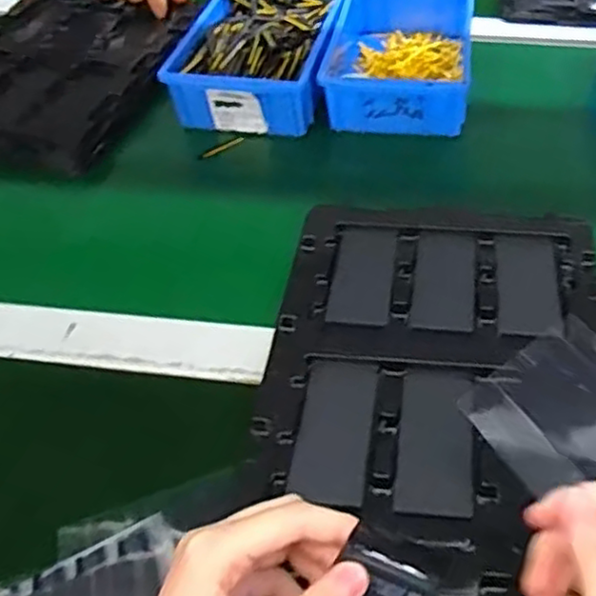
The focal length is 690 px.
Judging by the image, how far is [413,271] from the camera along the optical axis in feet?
1.630

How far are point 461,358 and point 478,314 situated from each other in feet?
0.118

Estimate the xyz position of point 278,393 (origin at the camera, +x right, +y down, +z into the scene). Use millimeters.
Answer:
(-7, 55, 449)

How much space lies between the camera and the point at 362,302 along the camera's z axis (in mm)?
485

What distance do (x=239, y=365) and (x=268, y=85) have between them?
25.5 centimetres

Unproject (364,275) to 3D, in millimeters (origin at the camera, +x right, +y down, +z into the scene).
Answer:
(51, -19, 500)

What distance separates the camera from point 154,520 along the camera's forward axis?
16.89 inches

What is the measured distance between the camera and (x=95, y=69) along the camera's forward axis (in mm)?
706

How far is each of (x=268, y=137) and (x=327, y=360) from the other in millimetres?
269

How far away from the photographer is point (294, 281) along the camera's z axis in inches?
19.90

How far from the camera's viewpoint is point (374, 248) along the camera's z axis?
1.689 ft

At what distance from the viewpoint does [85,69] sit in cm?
69.8

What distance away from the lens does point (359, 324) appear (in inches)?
18.70

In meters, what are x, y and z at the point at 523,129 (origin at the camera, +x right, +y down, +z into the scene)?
(0.221, -0.164, 0.626)

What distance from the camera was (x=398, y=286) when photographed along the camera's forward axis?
491 millimetres

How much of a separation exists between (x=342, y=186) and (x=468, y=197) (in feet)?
0.413
